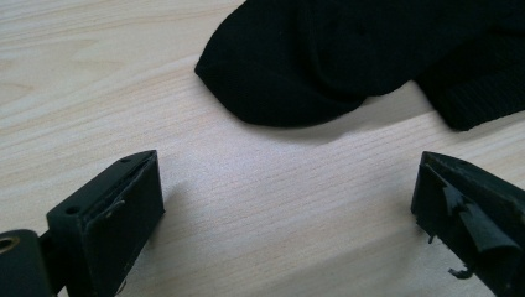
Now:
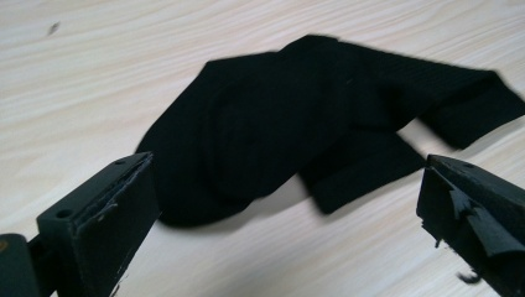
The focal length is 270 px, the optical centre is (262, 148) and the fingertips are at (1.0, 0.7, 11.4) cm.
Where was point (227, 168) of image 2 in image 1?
[332, 59]
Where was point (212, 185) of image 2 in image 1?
[312, 76]
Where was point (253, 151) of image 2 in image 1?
[364, 44]
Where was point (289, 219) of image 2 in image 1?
[408, 132]
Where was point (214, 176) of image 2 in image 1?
[317, 64]
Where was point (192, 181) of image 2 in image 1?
[285, 71]
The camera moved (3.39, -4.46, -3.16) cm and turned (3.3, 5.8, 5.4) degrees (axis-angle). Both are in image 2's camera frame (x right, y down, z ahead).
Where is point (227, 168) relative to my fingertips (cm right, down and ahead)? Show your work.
In image 1: (332, 59)
Lens distortion: small
With the camera's turn undone = (332, 59) rotated by (-3.3, -5.8, -5.4) degrees = (295, 73)
Disparity in y = 73 - 168 = -95 px
Pixels from centre = 73 - 148 = -75 px
Depth = (focal length × move down - pixels from centre × move ahead) / disparity = (270 × (-4.46) - (-75) × (-3.16)) / (-95) = (-1204.2 - 237) / (-95) = -1441.2 / (-95) = 15.2 cm
Right of the camera = (x - centre x) × depth / focal length = (227 - 262) × 15.2 / 270 = -2.0 cm
Down from the camera = (y - centre y) × depth / focal length = (168 - 148) × 15.2 / 270 = 1.1 cm
Offset = (right, down, depth) - fingertips = (-2.0, 1.1, 15.2) - (1.0, 0.7, 11.4) = (-3.0, 0.4, 3.8) cm
Between the fingers? no
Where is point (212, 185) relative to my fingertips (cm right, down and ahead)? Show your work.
In image 1: (312, 76)
Lens distortion: small
With the camera's turn undone = (312, 76) rotated by (-3.3, -5.8, -5.4) degrees = (278, 90)
Disparity in y = 90 - 185 = -95 px
Pixels from centre = 90 - 148 = -58 px
Depth = (focal length × move down - pixels from centre × move ahead) / disparity = (270 × (-4.46) - (-58) × (-3.16)) / (-95) = (-1204.2 - 183.28) / (-95) = -1387.48 / (-95) = 14.6 cm
Right of the camera = (x - centre x) × depth / focal length = (212 - 262) × 14.6 / 270 = -2.7 cm
Down from the camera = (y - centre y) × depth / focal length = (185 - 148) × 14.6 / 270 = 2.0 cm
Offset = (right, down, depth) - fingertips = (-2.7, 2.0, 14.6) - (1.0, 0.7, 11.4) = (-3.7, 1.3, 3.2) cm
Between the fingers? no
